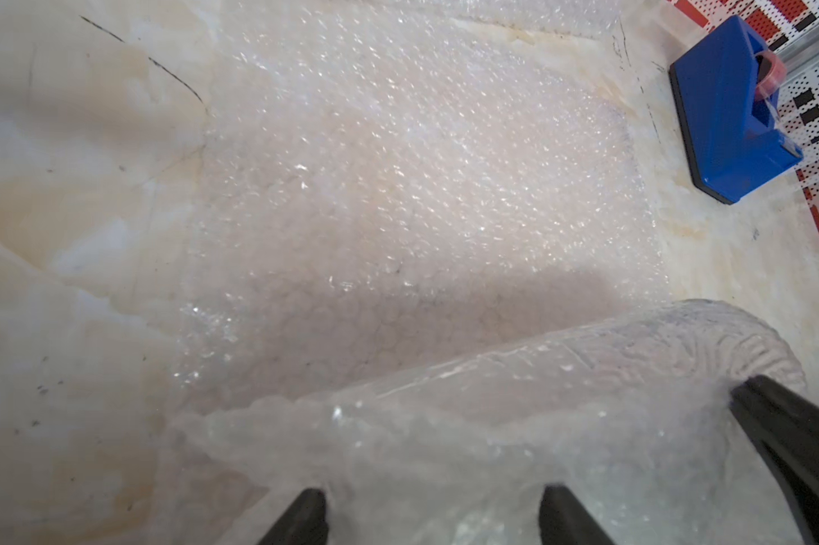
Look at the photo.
With respect to the fingers, the blue tape dispenser is located on the right.
Ignoring sideways offset, the blue tape dispenser is ahead of the fingertips along the gripper's pointing direction by 31.7 centimetres.
In the wrist view, the vertical jog that puts the tool tip in line with the blue tape dispenser is 7.1 centimetres up.
